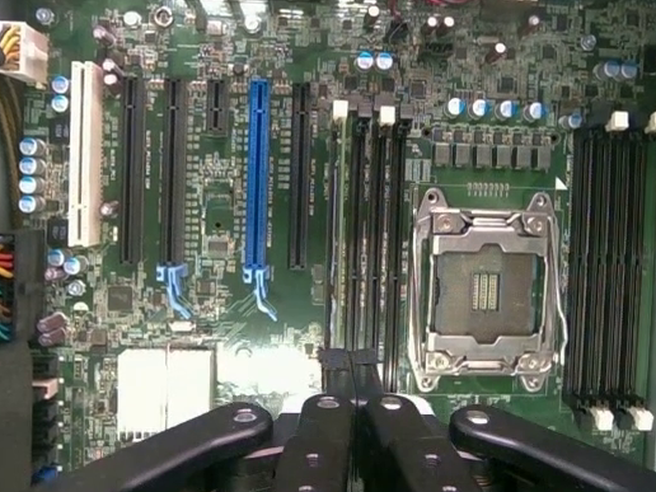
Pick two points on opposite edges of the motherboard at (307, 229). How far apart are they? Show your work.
True size ~ 30.8 cm
Edge pixels: (47, 231), (654, 227)
Size in pixels = sqrt((654 - 47)**2 + (231 - 227)**2) = 607 px
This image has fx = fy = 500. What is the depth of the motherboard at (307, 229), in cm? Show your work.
Depth = focal length * true size / size in pixels = 500 * 30.8 / 607 = 25.4 cm
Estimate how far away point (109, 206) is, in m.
0.24
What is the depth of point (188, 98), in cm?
24.7
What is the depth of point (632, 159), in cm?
25.6
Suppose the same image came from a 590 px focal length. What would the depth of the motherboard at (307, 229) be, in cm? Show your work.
Depth = focal length * true size / size in pixels = 590 * 30.8 / 607 = 29.9 cm
